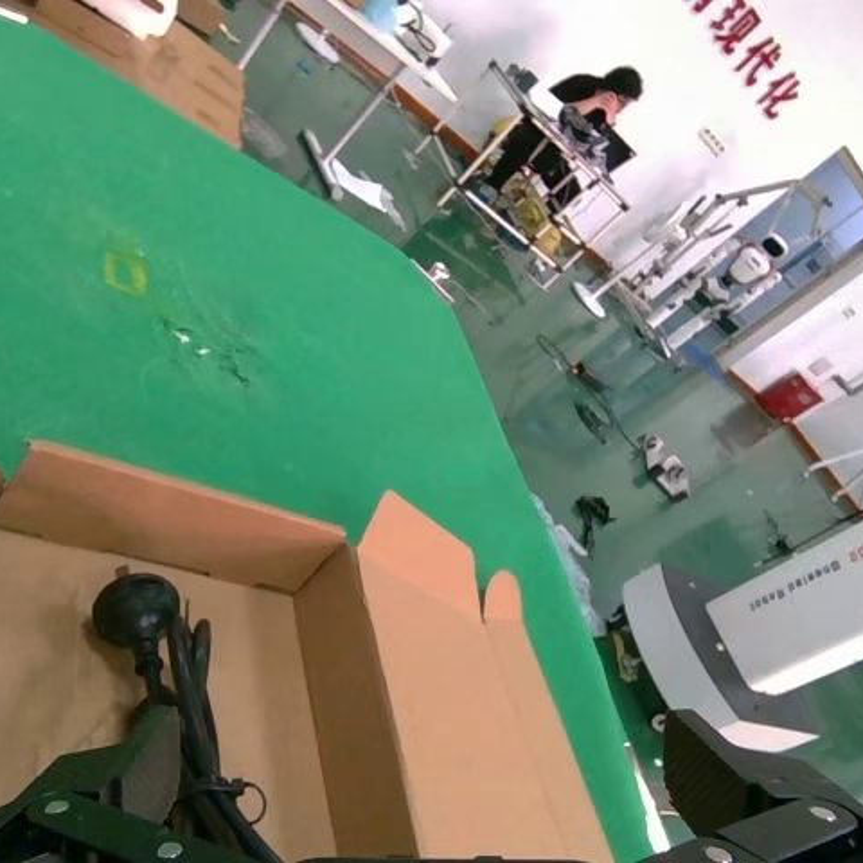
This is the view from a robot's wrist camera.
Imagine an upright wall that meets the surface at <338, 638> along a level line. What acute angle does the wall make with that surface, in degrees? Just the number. 8
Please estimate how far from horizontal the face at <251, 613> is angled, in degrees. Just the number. 0
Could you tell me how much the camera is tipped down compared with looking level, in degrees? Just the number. 27
